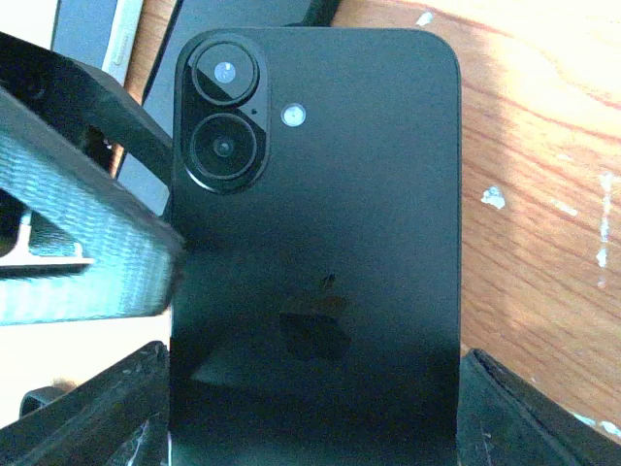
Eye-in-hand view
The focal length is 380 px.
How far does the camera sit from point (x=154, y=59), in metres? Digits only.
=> 0.187
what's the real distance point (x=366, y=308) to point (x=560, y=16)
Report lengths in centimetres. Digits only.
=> 9.0
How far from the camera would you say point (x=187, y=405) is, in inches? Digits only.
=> 3.5
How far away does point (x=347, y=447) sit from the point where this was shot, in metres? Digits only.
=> 0.089
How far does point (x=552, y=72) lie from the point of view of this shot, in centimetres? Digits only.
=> 9.7
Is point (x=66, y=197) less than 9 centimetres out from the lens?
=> Yes
